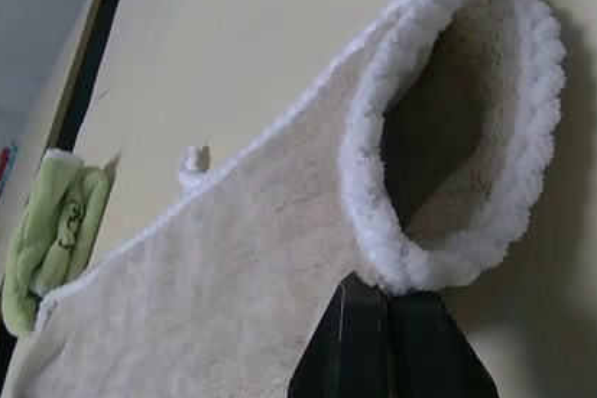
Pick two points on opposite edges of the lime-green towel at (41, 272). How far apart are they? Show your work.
Actual size ≈ 17.4 cm
Edges: (18, 334), (83, 162)
Size in the image = sqrt((83 - 18)^2 + (334 - 162)^2) = 184 px
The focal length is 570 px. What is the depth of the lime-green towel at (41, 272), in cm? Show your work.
Depth = focal length * actual size / size in the image = 570 * 17.4 / 184 = 53.9 cm
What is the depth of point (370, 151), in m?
0.13
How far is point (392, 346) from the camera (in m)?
0.10
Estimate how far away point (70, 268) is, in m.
0.53
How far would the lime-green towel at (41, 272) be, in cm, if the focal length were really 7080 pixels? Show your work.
Depth = focal length * actual size / size in the image = 7080 * 17.4 / 184 = 669.5 cm
